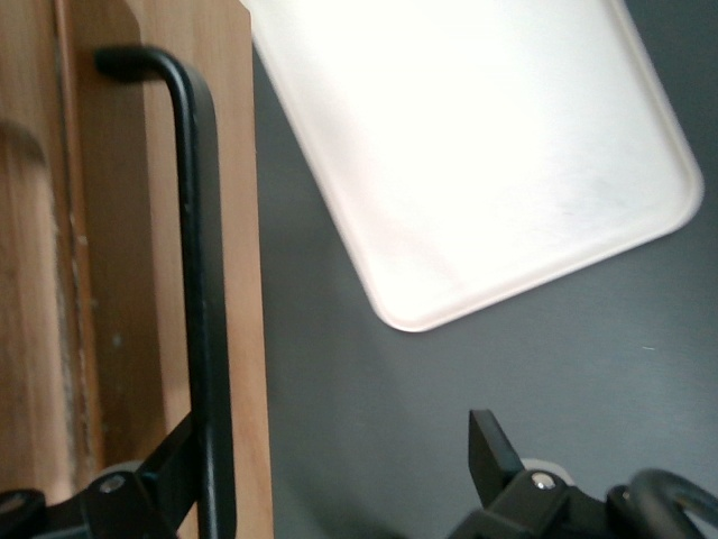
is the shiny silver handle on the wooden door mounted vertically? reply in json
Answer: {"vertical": true, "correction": "the handle is black, not shiny silver"}
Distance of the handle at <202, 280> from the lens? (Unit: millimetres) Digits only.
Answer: 125
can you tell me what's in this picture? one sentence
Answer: a wooden cabinet-like door with a long bar handle is on the left, a pale rounded-corner tray lies on a dark gray surface, and black gripper parts poke in at the bottom.
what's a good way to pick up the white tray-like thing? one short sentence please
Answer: grip it by its raised rim and keep it level as you lift.
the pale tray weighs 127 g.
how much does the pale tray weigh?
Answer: 127 g
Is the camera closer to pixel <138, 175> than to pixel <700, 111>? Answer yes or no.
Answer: yes
